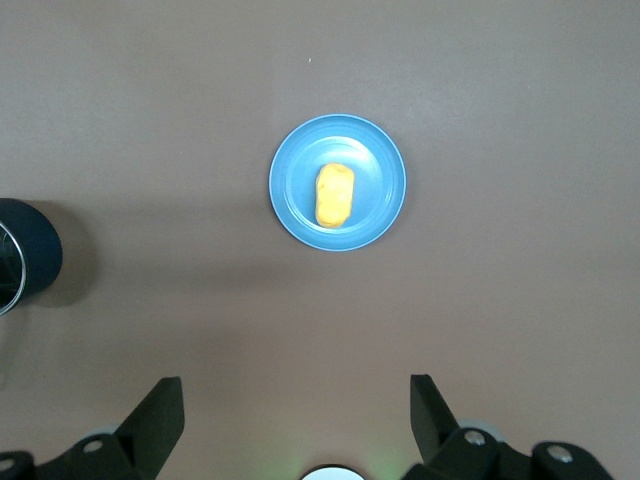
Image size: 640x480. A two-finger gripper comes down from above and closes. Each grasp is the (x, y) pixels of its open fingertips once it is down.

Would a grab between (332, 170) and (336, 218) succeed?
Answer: No

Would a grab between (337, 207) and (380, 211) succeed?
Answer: No

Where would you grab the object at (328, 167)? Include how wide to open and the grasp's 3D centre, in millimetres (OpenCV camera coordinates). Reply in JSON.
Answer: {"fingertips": [[310, 194], [358, 195]], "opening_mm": 71, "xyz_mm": [18, -69, 567]}

